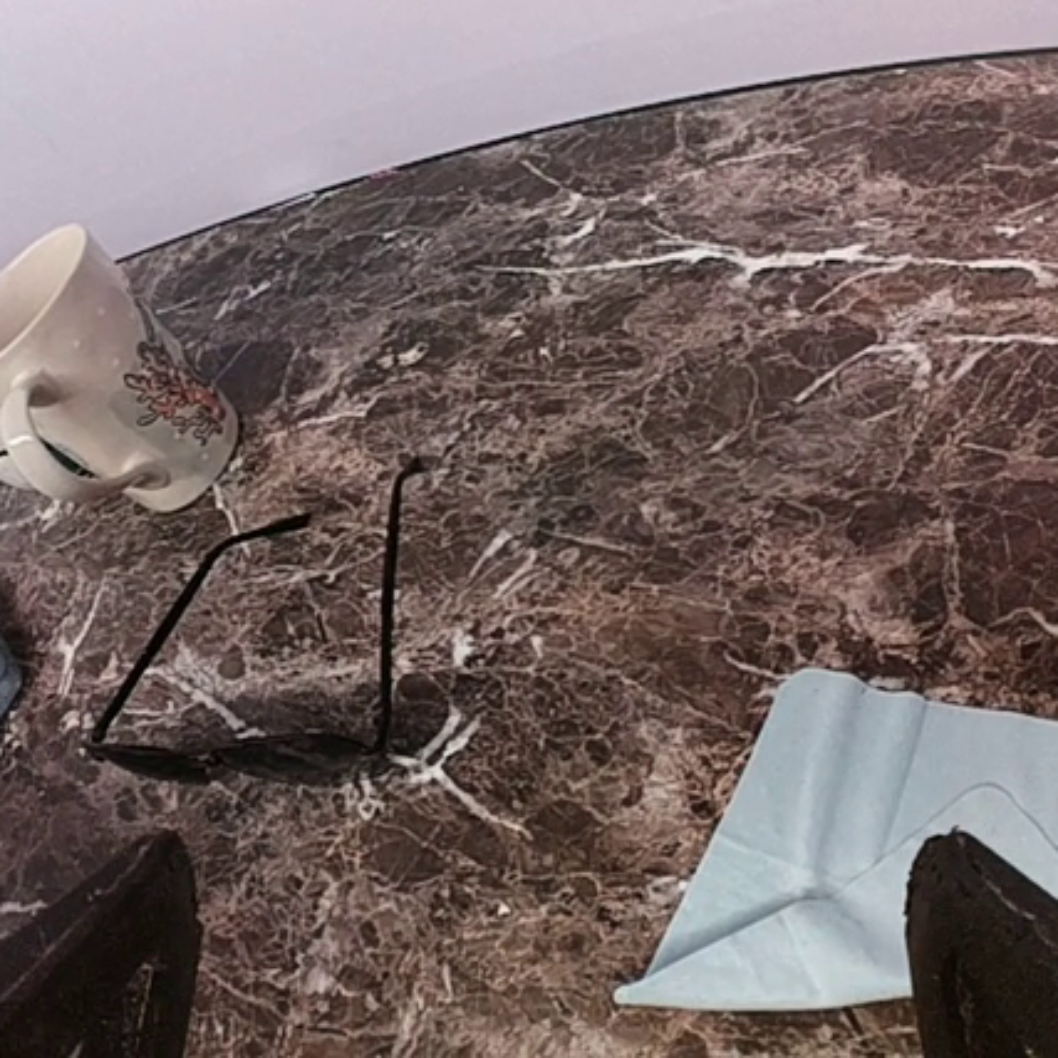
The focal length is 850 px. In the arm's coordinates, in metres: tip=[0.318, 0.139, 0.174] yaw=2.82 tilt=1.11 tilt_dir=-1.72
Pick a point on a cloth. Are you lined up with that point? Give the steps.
Cloth: at (861, 771)
Going straight down, the gripper lands at: (737, 949)
Gap right in the picture ≈ 0.041 m
Gap up in the picture ≈ 0.051 m
Picture right, in the arm's axes = (cos(yaw), sin(yaw)) = (cos(2.82), sin(2.82)) = (-0.949, 0.316)
Picture up, in the arm's axes = (-sin(yaw), cos(yaw)) = (-0.316, -0.949)
Move = gap right * picture right + gap up * picture up = 0.041 * (-0.949, 0.316) + 0.051 * (-0.316, -0.949) = (-0.055, -0.035) m
Goal = tip + move = (0.318, 0.139) + (-0.055, -0.035) = (0.263, 0.104) m
Distance to move = sqrt((-0.055)^2 + (-0.035)^2) = 0.065 m
Lined up (within 0.02 m)? 0.065 >= 0.02, so no
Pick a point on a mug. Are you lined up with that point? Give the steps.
Mug: at (107, 412)
Going straight down, the gripper lands at: (737, 949)
Gap right in the picture ≈ -0.250 m
Gap up in the picture ≈ 0.218 m
Picture right, in the arm's axes = (cos(yaw), sin(yaw)) = (cos(2.82), sin(2.82)) = (-0.949, 0.316)
Picture up, in the arm's axes = (-sin(yaw), cos(yaw)) = (-0.316, -0.949)
Move = gap right * picture right + gap up * picture up = -0.250 * (-0.949, 0.316) + 0.218 * (-0.316, -0.949) = (0.168, -0.286) m
Goal = tip + move = (0.318, 0.139) + (0.168, -0.286) = (0.486, -0.147) m
Distance to move = sqrt(0.168^2 + (-0.286)^2) = 0.332 m
Lined up (within 0.02 m)? 0.332 >= 0.02, so no
